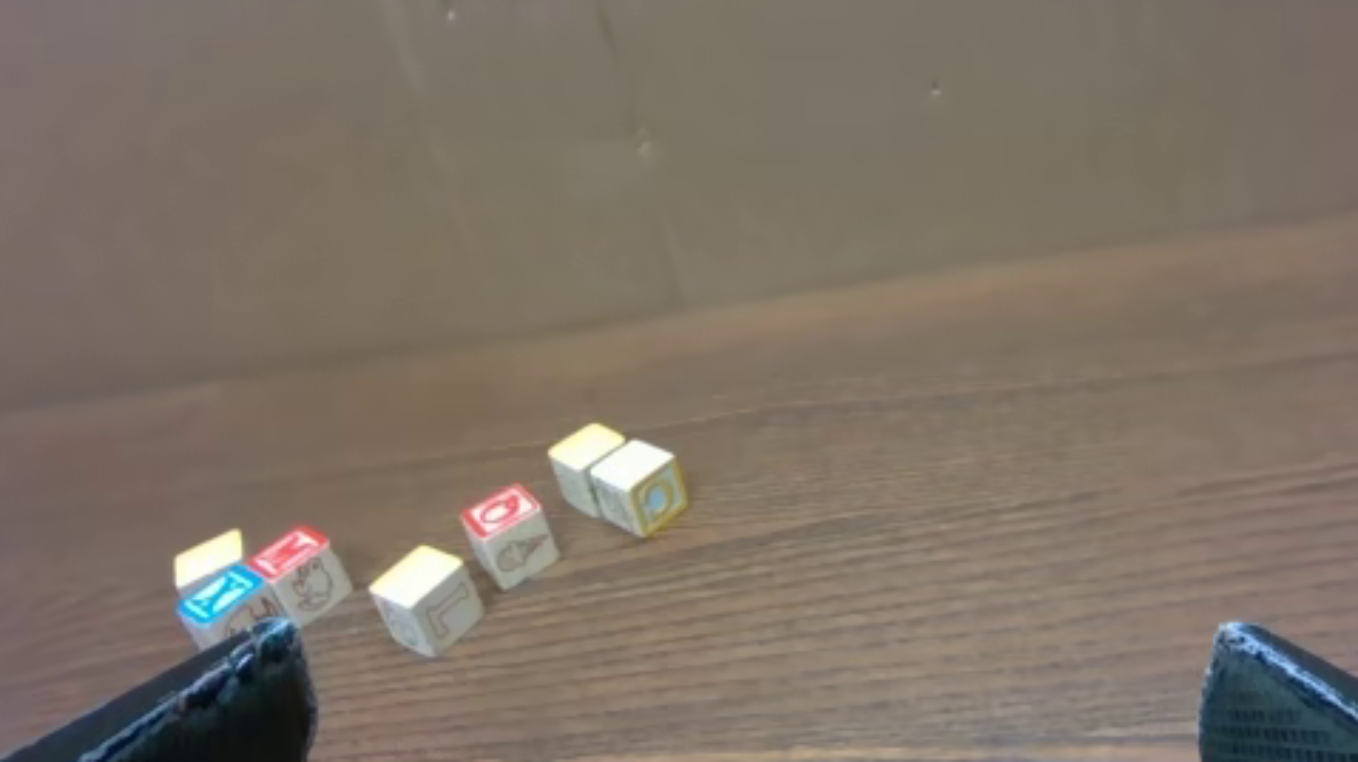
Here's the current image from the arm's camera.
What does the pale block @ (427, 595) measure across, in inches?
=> 1.6 in
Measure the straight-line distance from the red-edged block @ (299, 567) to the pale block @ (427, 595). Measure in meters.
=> 0.083 m
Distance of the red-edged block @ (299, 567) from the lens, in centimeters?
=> 41.7 cm
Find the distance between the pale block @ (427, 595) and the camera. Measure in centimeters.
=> 37.7 cm
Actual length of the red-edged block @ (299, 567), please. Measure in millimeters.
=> 40 mm
